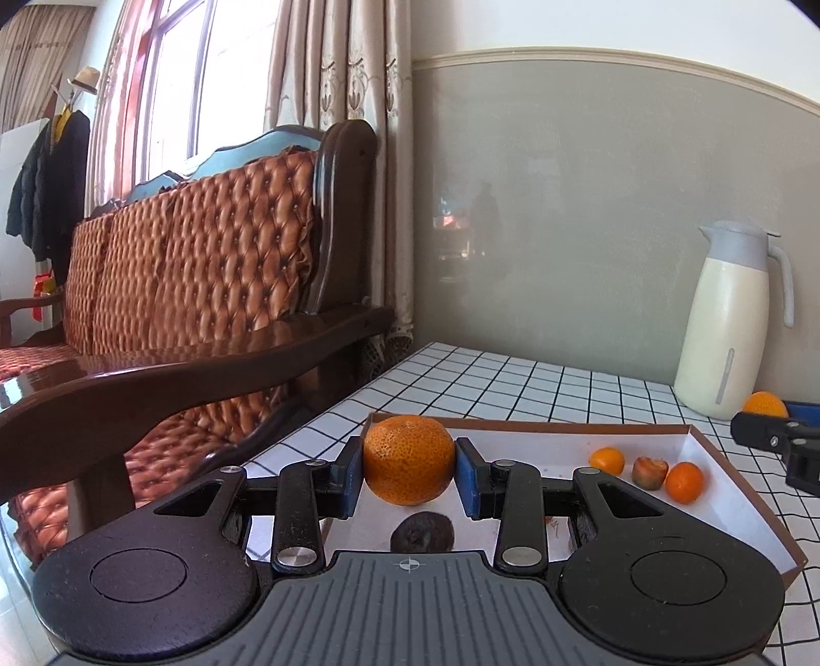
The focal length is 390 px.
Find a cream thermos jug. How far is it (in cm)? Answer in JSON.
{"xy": [724, 340], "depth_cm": 38.3}
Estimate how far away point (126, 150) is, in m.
1.231
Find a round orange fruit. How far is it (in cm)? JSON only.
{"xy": [408, 454], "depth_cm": 12.9}
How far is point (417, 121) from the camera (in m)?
0.639
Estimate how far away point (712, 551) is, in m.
0.049
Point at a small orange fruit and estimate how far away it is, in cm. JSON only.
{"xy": [684, 479], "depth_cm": 26.2}
